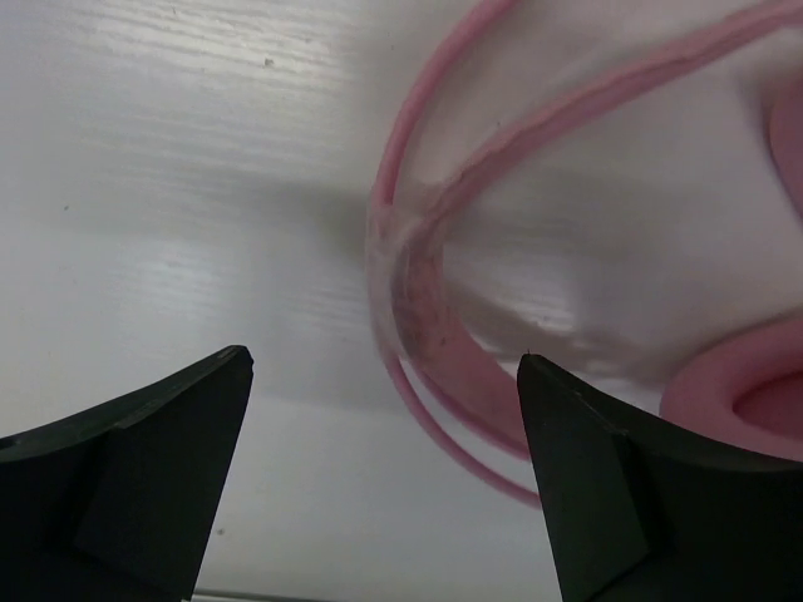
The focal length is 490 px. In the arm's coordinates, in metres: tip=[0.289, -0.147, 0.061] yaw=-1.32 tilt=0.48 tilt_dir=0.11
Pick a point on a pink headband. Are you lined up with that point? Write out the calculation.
Pink headband: pixel (419, 329)
Spot straight below the gripper: (378, 297)
Error right in the picture ≈ 0.016 m
Error up in the picture ≈ -0.012 m
Picture right, in the arm's axes = (cos(yaw), sin(yaw)) = (cos(-1.32), sin(-1.32)) = (0.248, -0.969)
Picture up, in the arm's axes = (-sin(yaw), cos(yaw)) = (0.969, 0.248)
Move = error right × picture right + error up × picture up = 0.016 × (0.248, -0.969) + (-0.012) × (0.969, 0.248) = (-0.008, -0.018) m
New position = tip + move = (0.289, -0.147) + (-0.008, -0.018) = (0.281, -0.165) m
Length of the move = √((-0.008)² + (-0.018)²) = 0.01970 m
Lined up (within 0.02 m)? 0.01970 < 0.02, so yes
